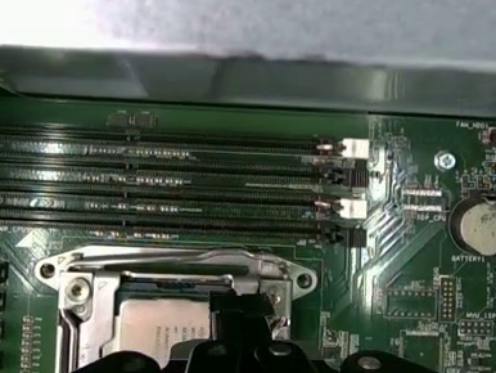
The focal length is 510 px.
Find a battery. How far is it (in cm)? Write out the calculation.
Location: (479, 224)
Opposite edges: (469, 251), (494, 200)
Apparent size = √((494 − 469)² + (251 − 200)²) = 57 px
True size ≈ 2.1 cm
Depth = focal length × true size ÷ apparent size = 510 × 2.1 ÷ 57 = 18.8 cm
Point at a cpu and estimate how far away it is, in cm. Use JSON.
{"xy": [163, 323], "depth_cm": 17.8}
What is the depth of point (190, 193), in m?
0.187
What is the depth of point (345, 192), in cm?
17.8
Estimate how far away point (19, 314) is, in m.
0.184
